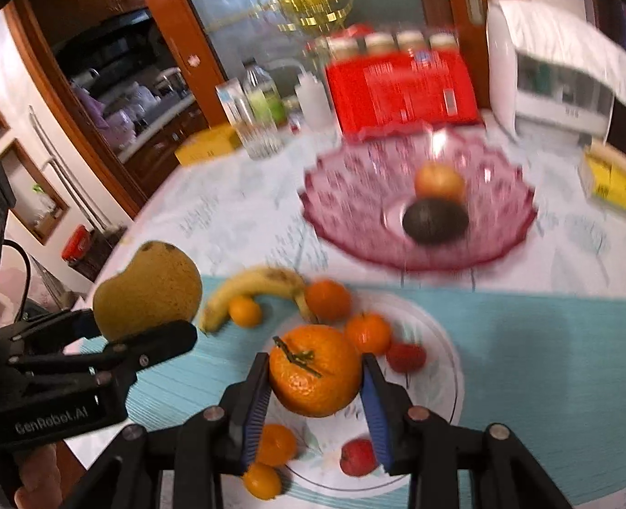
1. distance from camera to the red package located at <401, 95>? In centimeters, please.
Looks like 43.3 centimeters.
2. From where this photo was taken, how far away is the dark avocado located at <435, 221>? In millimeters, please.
I'd say 273 millimeters.
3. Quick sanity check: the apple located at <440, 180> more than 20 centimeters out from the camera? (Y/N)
Y
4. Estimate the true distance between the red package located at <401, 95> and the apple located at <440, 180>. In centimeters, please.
Close to 24.3 centimeters.
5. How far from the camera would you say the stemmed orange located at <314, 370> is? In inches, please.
The depth is 3.7 inches.
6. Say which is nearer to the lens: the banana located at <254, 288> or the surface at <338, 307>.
That would be the surface at <338, 307>.
